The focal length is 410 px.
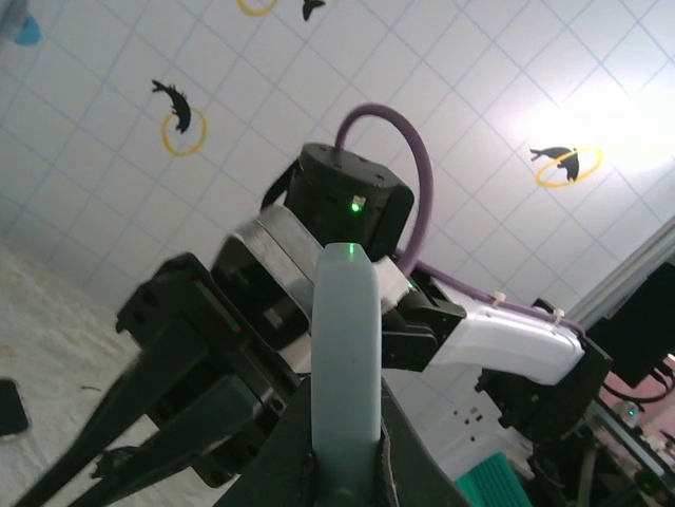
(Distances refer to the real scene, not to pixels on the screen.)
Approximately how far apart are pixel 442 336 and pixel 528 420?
197mm

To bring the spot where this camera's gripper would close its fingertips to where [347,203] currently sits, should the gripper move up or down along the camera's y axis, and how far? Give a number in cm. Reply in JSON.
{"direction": "up", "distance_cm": 6.0}

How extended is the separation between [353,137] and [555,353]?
438 mm

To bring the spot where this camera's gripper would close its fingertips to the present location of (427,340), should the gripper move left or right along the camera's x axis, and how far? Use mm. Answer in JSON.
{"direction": "right", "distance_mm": 59}

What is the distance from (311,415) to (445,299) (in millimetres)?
271

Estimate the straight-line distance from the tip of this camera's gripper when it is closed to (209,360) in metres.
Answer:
0.096

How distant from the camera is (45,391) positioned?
48.5 cm

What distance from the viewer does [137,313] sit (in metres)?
0.191

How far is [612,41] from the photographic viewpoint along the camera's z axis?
0.637 meters

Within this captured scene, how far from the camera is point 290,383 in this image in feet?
0.614

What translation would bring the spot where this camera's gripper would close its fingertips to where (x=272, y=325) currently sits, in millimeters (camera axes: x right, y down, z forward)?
(-25, -6, 61)

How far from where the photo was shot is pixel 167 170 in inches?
26.39

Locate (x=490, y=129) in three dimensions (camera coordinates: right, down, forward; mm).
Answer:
(253, -206, 673)

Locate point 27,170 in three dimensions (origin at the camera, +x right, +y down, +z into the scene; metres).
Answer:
(-0.498, -0.137, 0.660)

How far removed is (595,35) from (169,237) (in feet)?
2.484

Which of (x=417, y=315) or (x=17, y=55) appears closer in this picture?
(x=417, y=315)

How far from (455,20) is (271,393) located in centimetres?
63.9

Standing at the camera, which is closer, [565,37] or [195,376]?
[195,376]

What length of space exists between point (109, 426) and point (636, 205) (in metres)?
0.856

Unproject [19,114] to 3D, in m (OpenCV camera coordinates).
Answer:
(-0.490, -0.218, 0.632)

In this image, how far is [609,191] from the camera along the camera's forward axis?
71.5cm

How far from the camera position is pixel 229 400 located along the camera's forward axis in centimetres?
16.1

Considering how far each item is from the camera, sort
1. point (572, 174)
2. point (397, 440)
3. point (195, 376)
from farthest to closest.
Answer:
point (572, 174), point (195, 376), point (397, 440)

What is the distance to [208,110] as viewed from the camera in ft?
2.112

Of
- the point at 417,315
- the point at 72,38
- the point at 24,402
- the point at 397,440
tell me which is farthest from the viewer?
the point at 72,38

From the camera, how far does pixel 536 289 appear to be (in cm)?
76.8

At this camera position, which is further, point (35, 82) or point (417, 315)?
point (35, 82)
